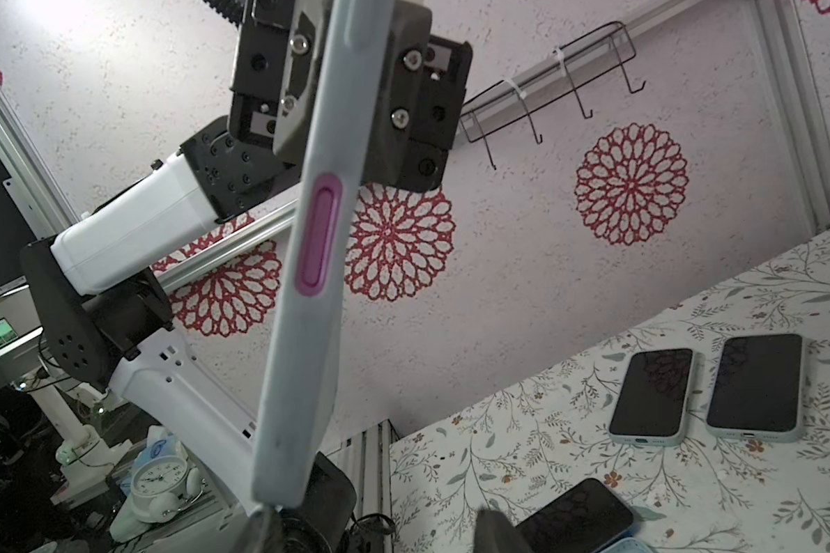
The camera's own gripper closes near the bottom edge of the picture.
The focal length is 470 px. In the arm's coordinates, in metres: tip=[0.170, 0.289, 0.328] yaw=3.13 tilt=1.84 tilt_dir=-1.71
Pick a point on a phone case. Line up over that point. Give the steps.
Phone case: pixel (316, 297)
Where the gripper would land: (374, 536)
Error right in the image ≈ 0.011 m (as if seen from straight overhead; perspective puts the point's pixel left of the landing spot)
Error up in the image ≈ -0.001 m
Image right, in the arm's axes = (cos(yaw), sin(yaw)) = (cos(3.13), sin(3.13)) = (-1.000, 0.012)
Image up, in the arm's axes = (-sin(yaw), cos(yaw)) = (-0.012, -1.000)
Move = error right × image right + error up × image up = 0.011 × (-1.000, 0.012) + (-0.001) × (-0.012, -1.000) = (-0.011, 0.001) m
New position = tip + move = (0.170, 0.289) + (-0.011, 0.001) = (0.159, 0.290) m
Length of the move = √((-0.011)² + 0.001²) = 0.011 m
Lined up before the move (within 0.02 m)? 0.011 < 0.02, so yes
